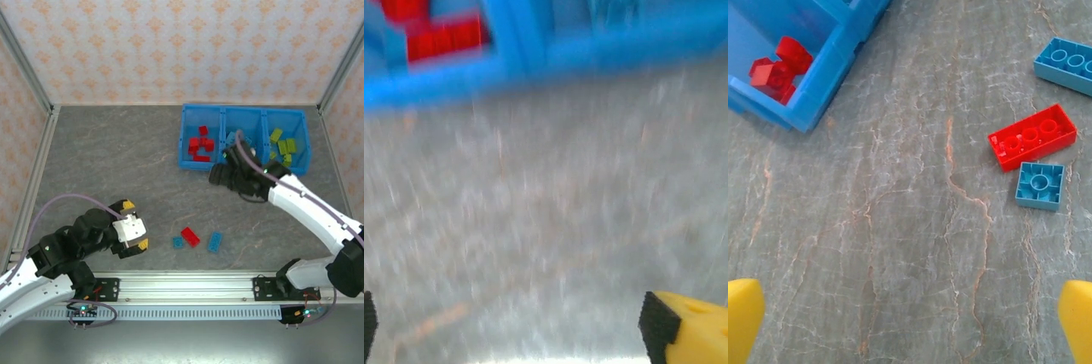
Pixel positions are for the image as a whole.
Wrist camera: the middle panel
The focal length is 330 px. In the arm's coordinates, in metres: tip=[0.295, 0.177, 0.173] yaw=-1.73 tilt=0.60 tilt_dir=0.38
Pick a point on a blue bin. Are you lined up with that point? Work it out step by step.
Blue bin: pixel (511, 51)
Going straight down, the gripper lands at: (579, 240)
Offset right in the image ≈ -0.030 m
Offset up in the image ≈ 0.117 m
Image right, in the arm's axes = (cos(yaw), sin(yaw)) = (cos(-1.73), sin(-1.73)) = (-0.159, -0.987)
Image up, in the arm's axes = (-sin(yaw), cos(yaw)) = (0.987, -0.159)
Move = offset right * image right + offset up * image up = -0.030 * (-0.159, -0.987) + 0.117 * (0.987, -0.159) = (0.120, 0.011) m
New position = tip + move = (0.295, 0.177) + (0.120, 0.011) = (0.415, 0.188) m
Distance to move = sqrt(0.120^2 + 0.011^2) = 0.121 m
Lined up (within 0.02 m)? 0.121 >= 0.02, so no
